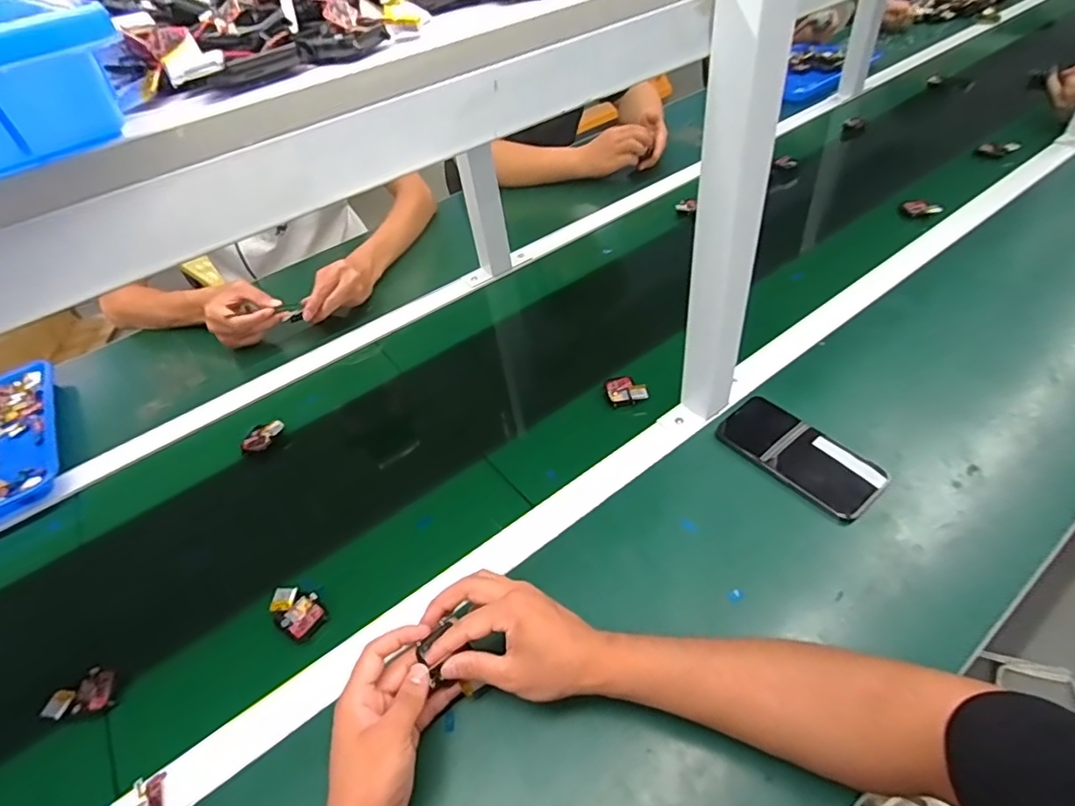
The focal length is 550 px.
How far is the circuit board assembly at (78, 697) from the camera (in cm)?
49.4
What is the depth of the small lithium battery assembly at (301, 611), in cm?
52.5
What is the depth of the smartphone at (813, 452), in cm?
58.6
